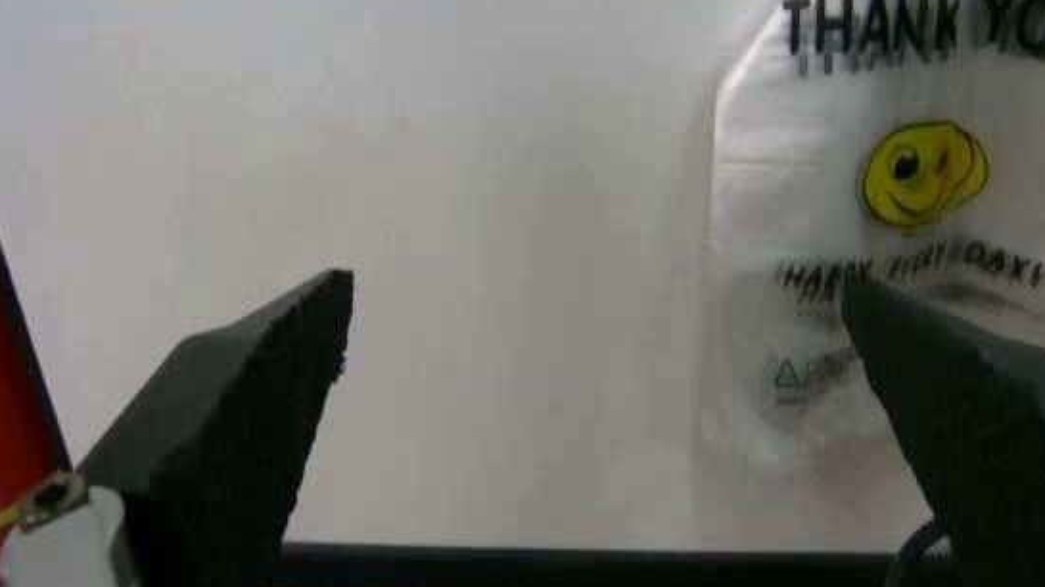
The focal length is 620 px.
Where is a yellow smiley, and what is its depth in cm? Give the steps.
Pixel: (925, 169)
Endpoints: (867, 205), (973, 138)
Size in pixels = sqrt((973 - 867)^2 + (205 - 138)^2) = 125 px
Physical size: about 8.6 cm
Distance from the camera = focal length * physical size / size in pixels = 620 * 8.6 / 125 = 42.7 cm
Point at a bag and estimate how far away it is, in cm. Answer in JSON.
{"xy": [925, 131], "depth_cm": 44.5}
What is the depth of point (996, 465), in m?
0.084
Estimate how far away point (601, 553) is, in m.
0.582
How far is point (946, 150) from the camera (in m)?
0.450
